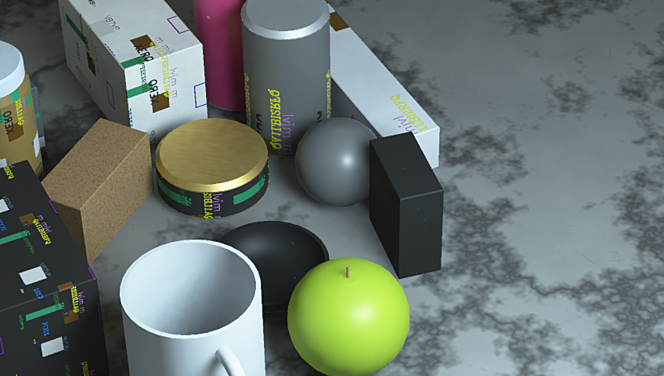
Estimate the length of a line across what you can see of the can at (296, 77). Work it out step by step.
Actual span ≈ 6.5 cm
Opposite edges: (244, 79), (329, 77)
Apparent span = √((329 - 244)² + (79 - 77)²) = 85 px
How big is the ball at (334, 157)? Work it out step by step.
Actual span ≈ 6.5 cm
Opposite edges: (328, 205), (340, 118)
Apparent span = √((340 - 328)² + (205 - 118)²) = 88 px
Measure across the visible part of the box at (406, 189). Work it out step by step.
Actual span ≈ 10.4 cm
Opposite edges: (406, 132), (406, 276)
Apparent span = 276 - 132 = 144 px
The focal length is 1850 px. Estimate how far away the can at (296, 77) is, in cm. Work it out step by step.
Depth = focal length × actual span / apparent span = 1850 × 6.5 / 85 = 141.5 cm
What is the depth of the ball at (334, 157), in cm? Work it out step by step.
Depth = focal length × actual span / apparent span = 1850 × 6.5 / 88 = 136.6 cm
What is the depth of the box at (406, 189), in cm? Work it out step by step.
Depth = focal length × actual span / apparent span = 1850 × 10.4 / 144 = 133.6 cm
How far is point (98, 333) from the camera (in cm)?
123.7
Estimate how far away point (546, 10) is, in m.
1.576
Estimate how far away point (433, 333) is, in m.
1.293
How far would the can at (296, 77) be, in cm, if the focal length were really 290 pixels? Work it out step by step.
Depth = focal length × actual span / apparent span = 290 × 6.5 / 85 = 22.2 cm
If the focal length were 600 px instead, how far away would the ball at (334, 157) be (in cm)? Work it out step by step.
Depth = focal length × actual span / apparent span = 600 × 6.5 / 88 = 44.3 cm
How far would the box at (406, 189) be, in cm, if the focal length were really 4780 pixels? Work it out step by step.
Depth = focal length × actual span / apparent span = 4780 × 10.4 / 144 = 345.2 cm
